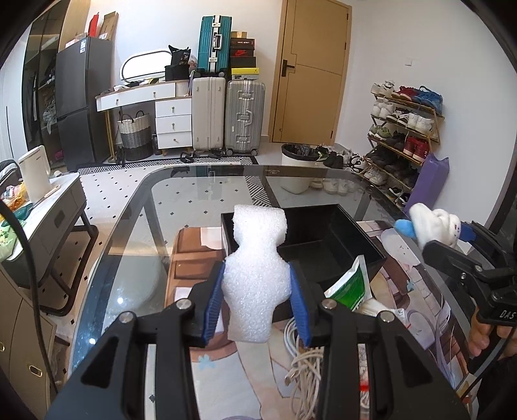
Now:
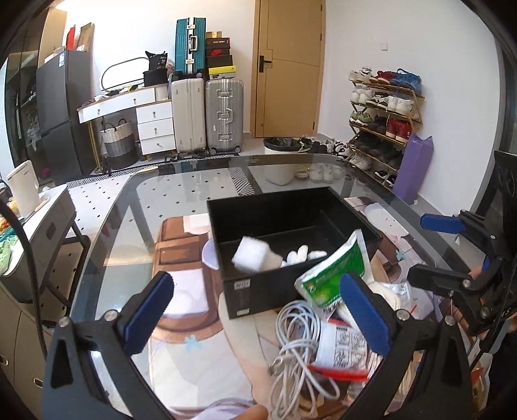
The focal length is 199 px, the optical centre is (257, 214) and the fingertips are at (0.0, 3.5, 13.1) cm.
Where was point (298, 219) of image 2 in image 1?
[309, 236]
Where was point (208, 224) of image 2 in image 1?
[224, 237]
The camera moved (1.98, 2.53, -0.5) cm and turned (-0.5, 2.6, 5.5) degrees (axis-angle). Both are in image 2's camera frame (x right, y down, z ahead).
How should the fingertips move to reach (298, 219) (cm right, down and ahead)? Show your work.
Match in image 1: (309, 236)
Lens distortion: too large to triangulate
Depth by eye ≈ 29.1 cm
Right of the camera = (x - centre x) × depth / focal length = (298 - 257) × 29.1 / 199 = 6.0 cm
Down from the camera = (y - centre y) × depth / focal length = (219 - 214) × 29.1 / 199 = 0.7 cm
From the fingertips = (right, down, depth) - fingertips = (6.0, 0.7, 29.1) - (0.0, 3.5, 13.1) = (6.0, -2.8, 16.0) cm
Between the fingers? no
